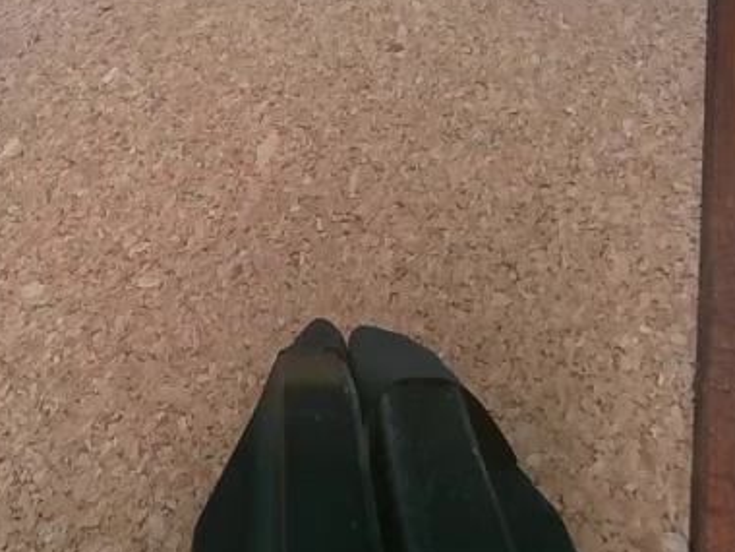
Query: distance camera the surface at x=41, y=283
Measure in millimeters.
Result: 115
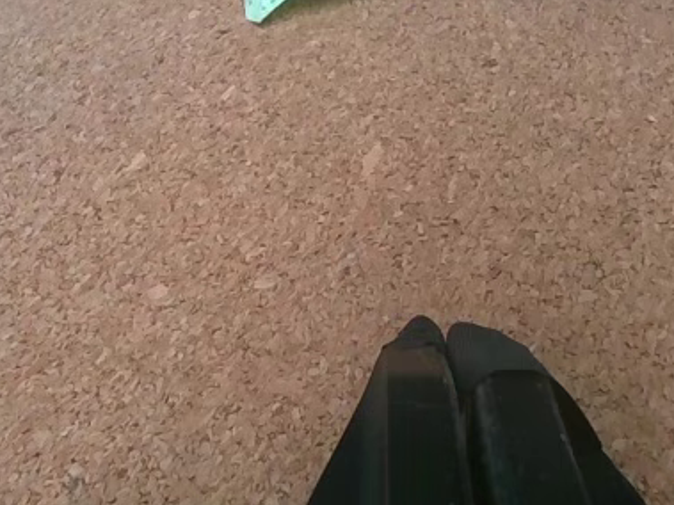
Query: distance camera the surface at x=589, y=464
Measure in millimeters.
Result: 69
